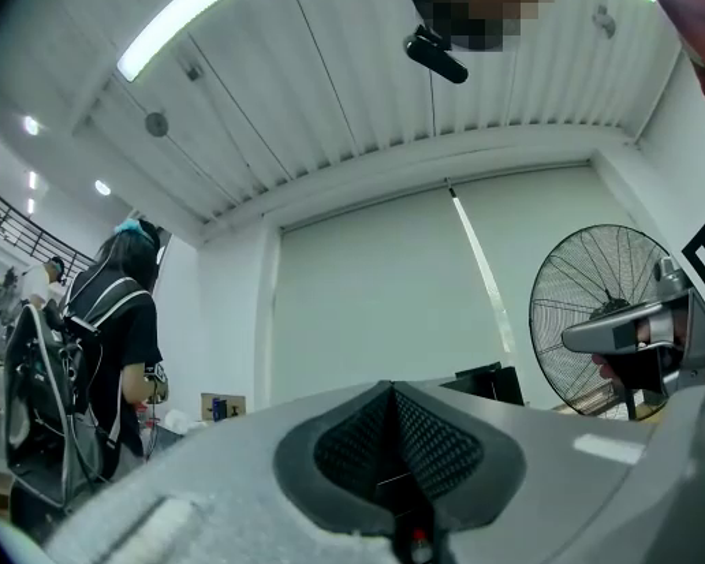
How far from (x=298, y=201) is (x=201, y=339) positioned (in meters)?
1.566

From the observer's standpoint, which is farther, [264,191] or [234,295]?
[264,191]

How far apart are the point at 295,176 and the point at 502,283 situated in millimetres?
2065

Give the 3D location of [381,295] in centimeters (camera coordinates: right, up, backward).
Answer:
(21.3, -10.0, -149.3)

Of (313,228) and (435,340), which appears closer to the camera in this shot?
(435,340)

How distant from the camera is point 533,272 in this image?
3.764ft

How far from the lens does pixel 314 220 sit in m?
2.023

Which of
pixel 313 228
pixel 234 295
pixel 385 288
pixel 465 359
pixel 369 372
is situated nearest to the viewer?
pixel 465 359

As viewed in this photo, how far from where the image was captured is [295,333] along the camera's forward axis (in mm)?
1616

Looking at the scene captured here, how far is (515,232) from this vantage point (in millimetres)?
1296

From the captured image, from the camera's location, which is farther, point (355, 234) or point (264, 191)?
point (264, 191)

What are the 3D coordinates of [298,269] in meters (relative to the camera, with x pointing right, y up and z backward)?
(-0.484, 0.110, -1.849)

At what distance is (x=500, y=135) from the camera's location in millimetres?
1360

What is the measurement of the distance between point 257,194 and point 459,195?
2.013 metres

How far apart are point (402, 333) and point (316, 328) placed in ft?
2.154

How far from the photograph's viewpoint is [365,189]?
1.805 meters

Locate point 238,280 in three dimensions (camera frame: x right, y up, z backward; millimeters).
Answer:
(-1037, 13, -1805)

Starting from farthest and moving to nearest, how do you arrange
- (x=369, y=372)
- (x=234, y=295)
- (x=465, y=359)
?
(x=234, y=295), (x=369, y=372), (x=465, y=359)

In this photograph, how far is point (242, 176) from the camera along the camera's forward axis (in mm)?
1824

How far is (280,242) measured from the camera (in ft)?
6.774

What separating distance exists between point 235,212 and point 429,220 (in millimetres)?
1996

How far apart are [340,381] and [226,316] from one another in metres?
1.141

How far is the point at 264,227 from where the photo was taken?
1.961 m
